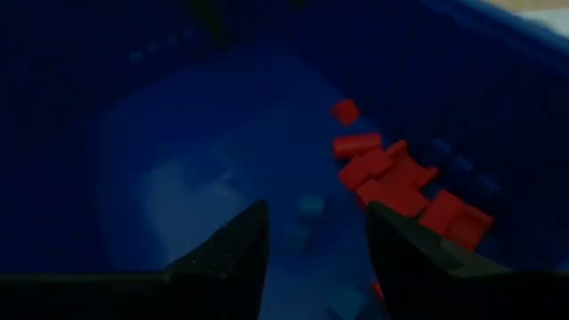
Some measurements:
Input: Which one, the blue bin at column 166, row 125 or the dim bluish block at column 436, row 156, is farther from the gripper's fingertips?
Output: the blue bin
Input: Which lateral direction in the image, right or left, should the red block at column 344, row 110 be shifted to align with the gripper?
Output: left
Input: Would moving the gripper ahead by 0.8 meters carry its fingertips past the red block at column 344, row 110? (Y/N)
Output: Y
